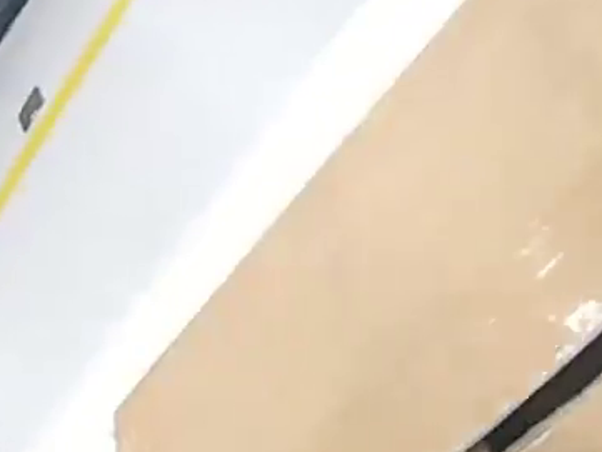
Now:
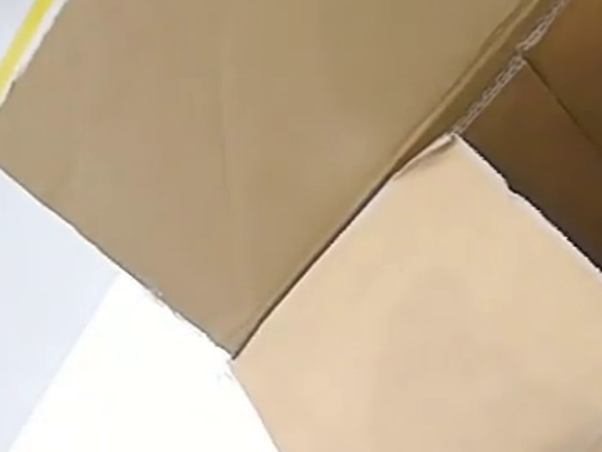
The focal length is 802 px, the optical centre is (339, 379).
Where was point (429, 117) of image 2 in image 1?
moved
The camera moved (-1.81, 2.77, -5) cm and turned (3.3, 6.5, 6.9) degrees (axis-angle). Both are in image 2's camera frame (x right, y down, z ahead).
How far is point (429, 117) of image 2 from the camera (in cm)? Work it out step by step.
Match in image 1: it moved, so can't triangulate
Depth ≈ 28.0 cm
